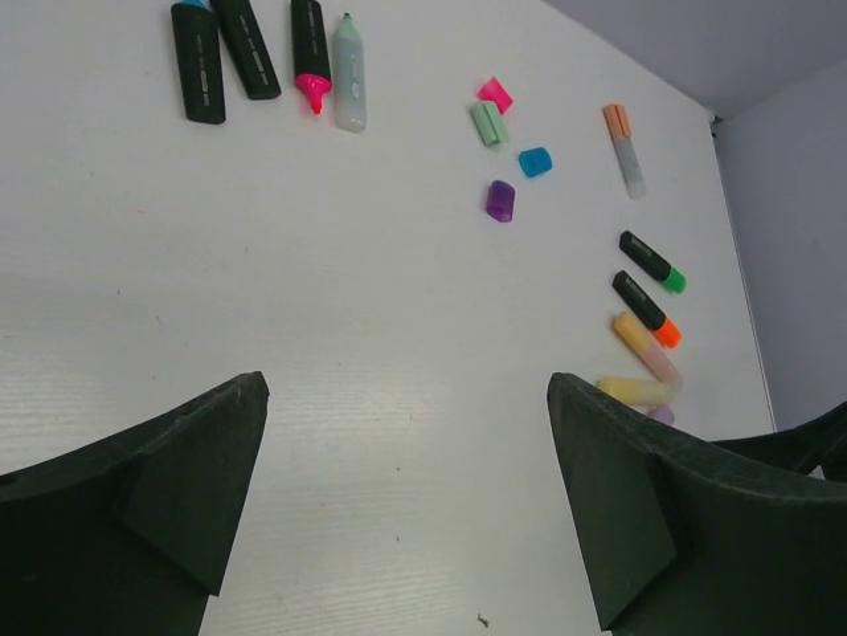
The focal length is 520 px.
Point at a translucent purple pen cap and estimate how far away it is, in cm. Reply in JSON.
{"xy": [500, 192], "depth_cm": 46.1}
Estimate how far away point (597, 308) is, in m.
0.523
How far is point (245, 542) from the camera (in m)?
0.286
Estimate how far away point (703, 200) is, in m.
0.725
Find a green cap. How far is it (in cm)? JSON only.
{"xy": [675, 284], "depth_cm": 60.0}
